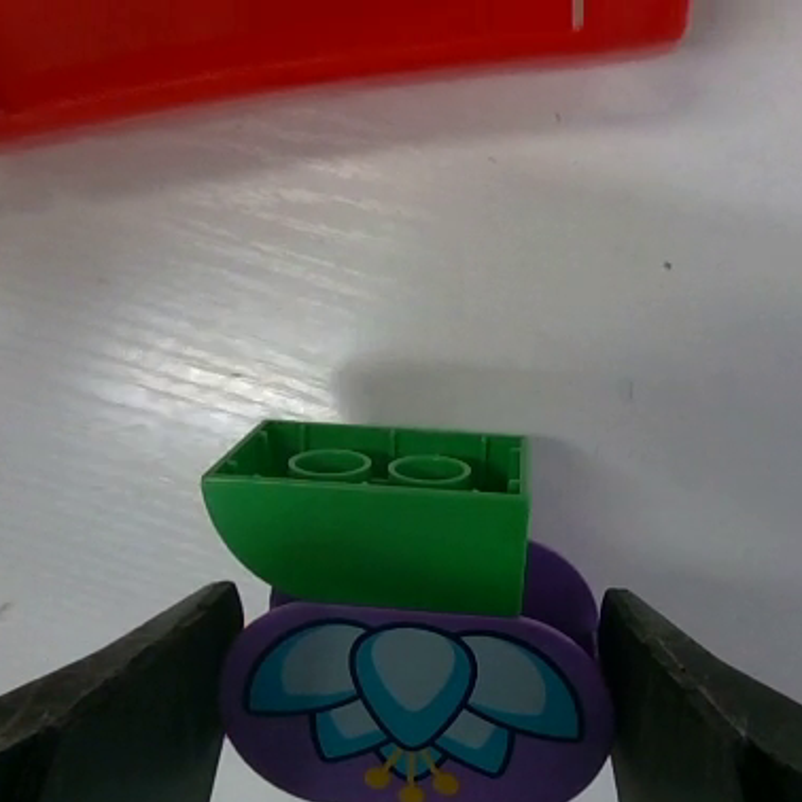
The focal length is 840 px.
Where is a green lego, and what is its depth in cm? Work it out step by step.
Pixel: (349, 514)
Edges: (207, 504), (526, 527)
Apparent span = sqrt((526 - 207)^2 + (527 - 504)^2) = 320 px
Real span ≈ 4.4 cm
Distance = focal length * real span / apparent span = 840 * 4.4 / 320 = 11.6 cm
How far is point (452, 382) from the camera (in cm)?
16.4
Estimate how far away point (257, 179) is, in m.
0.157
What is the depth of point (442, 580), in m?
0.118
